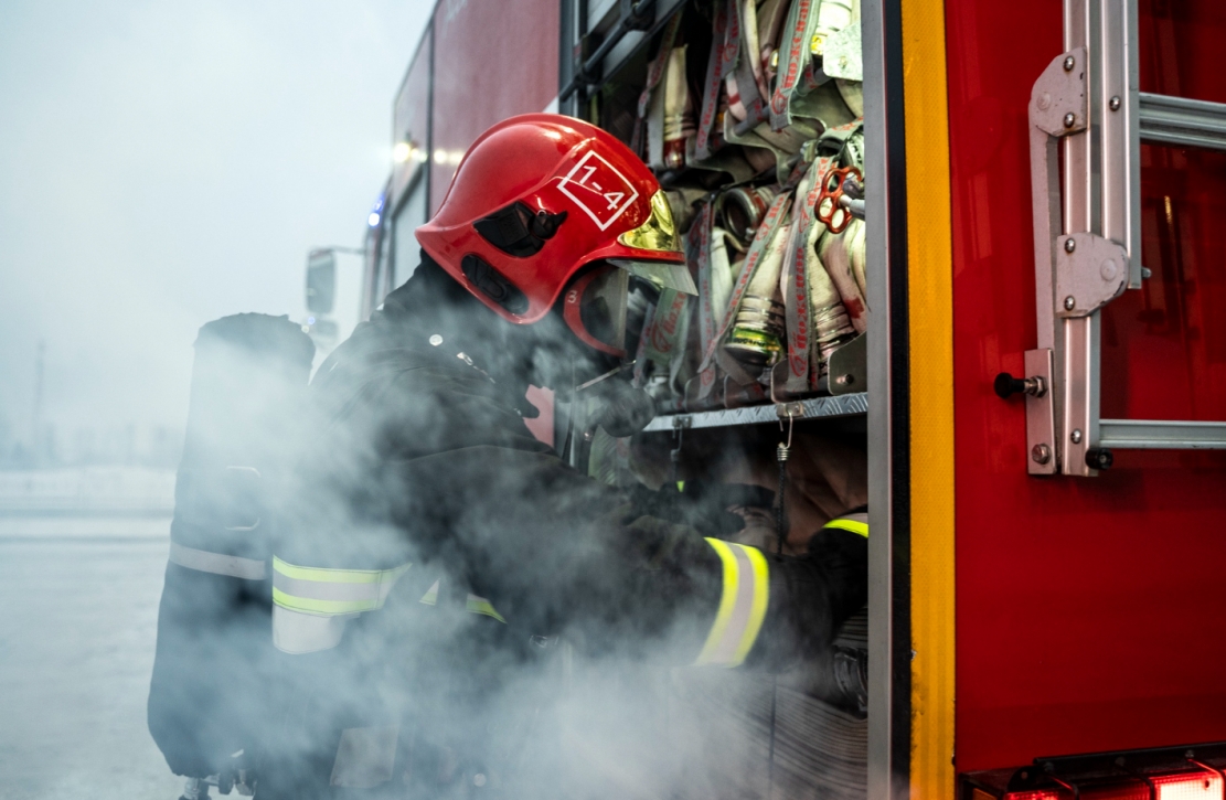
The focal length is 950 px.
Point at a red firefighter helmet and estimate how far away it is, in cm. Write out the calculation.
Position in the image: (554, 224)
Edges: (449, 188), (692, 280)
Apparent size = √((692 − 449)² + (280 − 188)²) = 260 px
Real size ≈ 29.0 cm
Depth = focal length × real size ÷ apparent size = 950 × 29.0 ÷ 260 = 106.0 cm
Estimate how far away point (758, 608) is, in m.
0.779
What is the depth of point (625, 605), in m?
0.772
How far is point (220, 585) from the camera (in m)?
0.952
